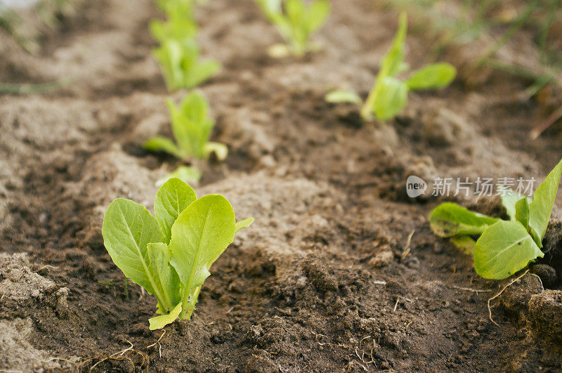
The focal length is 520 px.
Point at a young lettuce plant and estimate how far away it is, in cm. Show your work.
Location: (171, 244)
Edges: (149, 327), (206, 195)
Size in the image = √((206 - 149)² + (327 - 195)²) = 144 px
Real size ≈ 8.1 cm
Distance from the camera = focal length · real size / size in the image = 520 · 8.1 / 144 = 29.2 cm
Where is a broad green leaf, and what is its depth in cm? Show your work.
Location: (199, 242)
Edges: (180, 317), (216, 194)
Size in the image = √((216 - 180)² + (317 - 194)²) = 128 px
Real size ≈ 7.1 cm
Distance from the camera = focal length · real size / size in the image = 520 · 7.1 / 128 = 28.8 cm
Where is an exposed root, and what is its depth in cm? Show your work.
Location: (500, 293)
Edges: (488, 315), (527, 269)
Size in the image = √((527 - 488)² + (315 - 269)²) = 60 px
Real size ≈ 3.6 cm
Distance from the camera = focal length · real size / size in the image = 520 · 3.6 / 60 = 31.2 cm
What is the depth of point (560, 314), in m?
0.277
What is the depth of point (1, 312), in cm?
28.1
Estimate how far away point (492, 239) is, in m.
0.302
